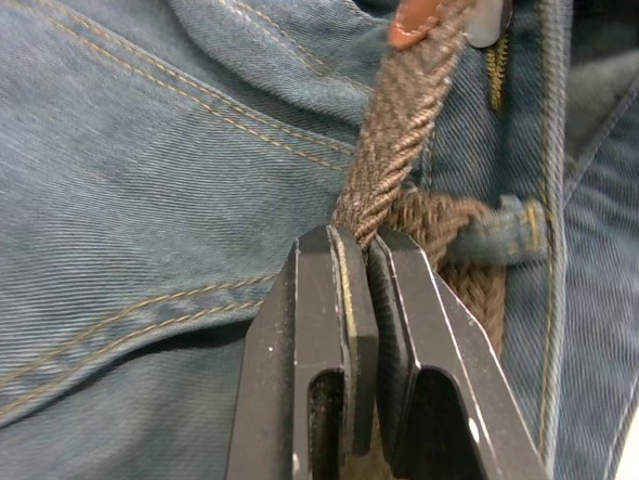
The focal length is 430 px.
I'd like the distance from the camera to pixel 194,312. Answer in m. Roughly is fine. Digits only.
0.11
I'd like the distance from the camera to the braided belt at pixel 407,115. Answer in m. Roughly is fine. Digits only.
0.09
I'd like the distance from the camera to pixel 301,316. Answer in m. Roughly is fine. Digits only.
0.06
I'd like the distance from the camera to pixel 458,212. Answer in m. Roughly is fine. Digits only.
0.10
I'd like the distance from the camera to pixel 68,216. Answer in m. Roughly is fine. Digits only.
0.12
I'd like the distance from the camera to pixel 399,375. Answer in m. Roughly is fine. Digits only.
0.06
